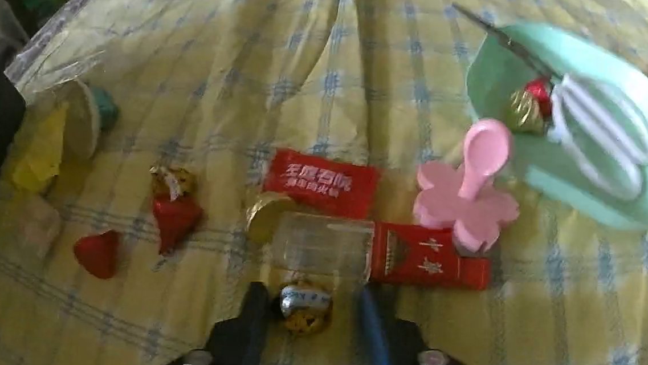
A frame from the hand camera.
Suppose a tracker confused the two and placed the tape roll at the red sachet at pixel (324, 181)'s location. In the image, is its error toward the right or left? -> Right.
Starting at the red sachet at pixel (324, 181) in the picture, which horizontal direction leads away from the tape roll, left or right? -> Right.
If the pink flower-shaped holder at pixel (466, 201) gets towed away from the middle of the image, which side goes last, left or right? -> Left.
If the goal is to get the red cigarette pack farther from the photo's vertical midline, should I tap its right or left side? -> Left.
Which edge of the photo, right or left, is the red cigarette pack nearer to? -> Right.
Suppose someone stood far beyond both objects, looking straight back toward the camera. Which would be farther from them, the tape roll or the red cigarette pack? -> The red cigarette pack.
